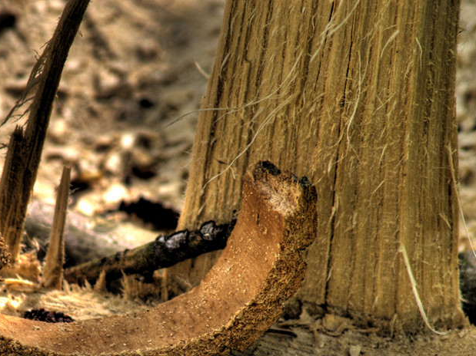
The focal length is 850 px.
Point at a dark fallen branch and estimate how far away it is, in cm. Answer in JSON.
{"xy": [154, 254], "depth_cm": 29.6}
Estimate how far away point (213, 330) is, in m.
0.247
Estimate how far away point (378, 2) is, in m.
0.257
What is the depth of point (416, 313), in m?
0.274
